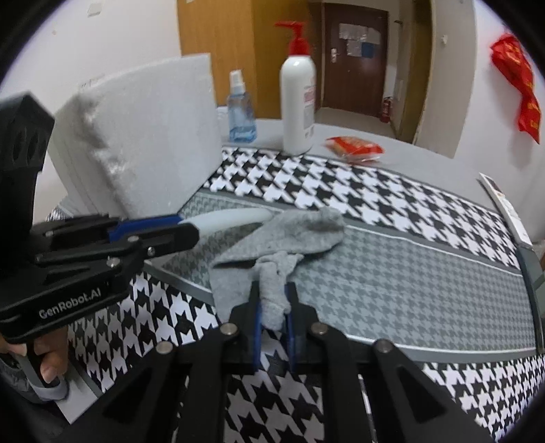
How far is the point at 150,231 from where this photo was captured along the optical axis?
0.110 m

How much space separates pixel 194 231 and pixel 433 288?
197 millimetres

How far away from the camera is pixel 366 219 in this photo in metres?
0.199

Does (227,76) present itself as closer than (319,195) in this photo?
No

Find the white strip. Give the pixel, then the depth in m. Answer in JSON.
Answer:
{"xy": [235, 215], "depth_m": 0.166}

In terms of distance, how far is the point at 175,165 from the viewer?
0.605 ft

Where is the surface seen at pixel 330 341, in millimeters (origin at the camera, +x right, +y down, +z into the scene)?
(22, 45, 68)

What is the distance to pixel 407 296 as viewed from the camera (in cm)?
13.4

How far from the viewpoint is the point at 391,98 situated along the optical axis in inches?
101.97

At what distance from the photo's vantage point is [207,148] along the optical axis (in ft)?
0.774

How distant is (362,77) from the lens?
103.84 inches

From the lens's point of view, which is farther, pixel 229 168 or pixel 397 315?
pixel 229 168

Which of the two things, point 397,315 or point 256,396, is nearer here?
point 256,396

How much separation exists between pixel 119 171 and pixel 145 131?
1.53 inches

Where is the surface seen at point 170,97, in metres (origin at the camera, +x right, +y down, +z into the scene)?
(-0.092, -0.113, 0.151)

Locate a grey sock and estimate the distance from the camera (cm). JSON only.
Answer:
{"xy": [300, 233], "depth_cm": 16.9}

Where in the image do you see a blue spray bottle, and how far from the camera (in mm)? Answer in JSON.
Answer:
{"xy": [241, 112], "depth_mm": 314}

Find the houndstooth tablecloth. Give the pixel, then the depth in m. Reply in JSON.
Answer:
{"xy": [410, 288], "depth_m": 0.138}

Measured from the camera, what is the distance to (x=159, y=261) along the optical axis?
6.77 inches

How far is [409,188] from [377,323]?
19.8 centimetres

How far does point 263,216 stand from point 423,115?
200.5cm
